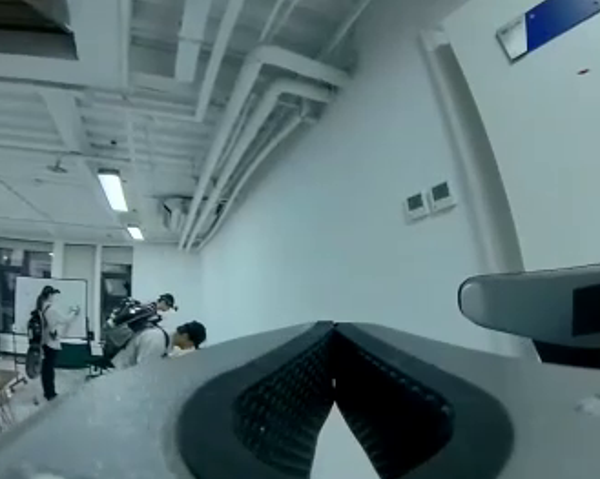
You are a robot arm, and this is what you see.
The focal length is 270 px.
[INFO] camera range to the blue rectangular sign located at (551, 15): 14 inches
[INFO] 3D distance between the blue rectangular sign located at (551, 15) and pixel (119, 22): 59 inches
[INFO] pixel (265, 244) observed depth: 87 inches
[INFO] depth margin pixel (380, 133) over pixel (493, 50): 21 inches
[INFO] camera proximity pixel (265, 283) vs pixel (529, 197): pixel (529, 197)
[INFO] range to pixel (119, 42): 37 inches
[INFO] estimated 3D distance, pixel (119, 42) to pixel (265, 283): 72 inches
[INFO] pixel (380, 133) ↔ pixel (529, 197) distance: 26 inches
